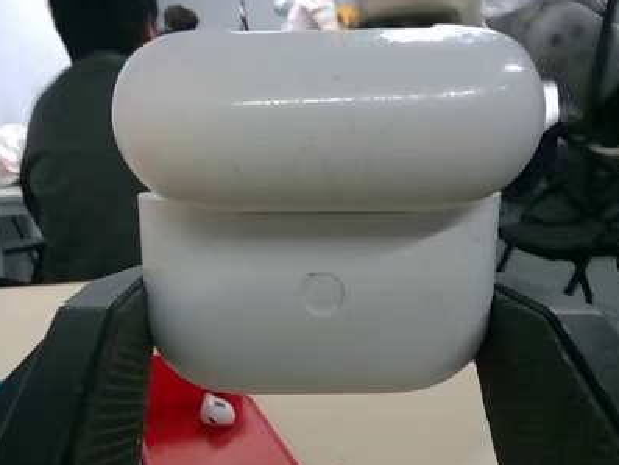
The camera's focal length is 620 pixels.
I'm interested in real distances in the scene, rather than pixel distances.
[INFO] pixel (201, 88) to pixel (443, 170) straight line: 31 mm.
[INFO] pixel (201, 88) depth (from camera): 74 mm.
[INFO] distance between pixel (345, 345) and pixel (574, 60): 251 mm.
[INFO] distance camera to pixel (222, 39): 79 mm.
[INFO] farther item, pixel (574, 60) vs pixel (175, 353): Pixel (574, 60).
[INFO] pixel (345, 345) depth value: 86 mm.
[INFO] deeper object, pixel (279, 457) vs pixel (443, 170): Pixel (279, 457).
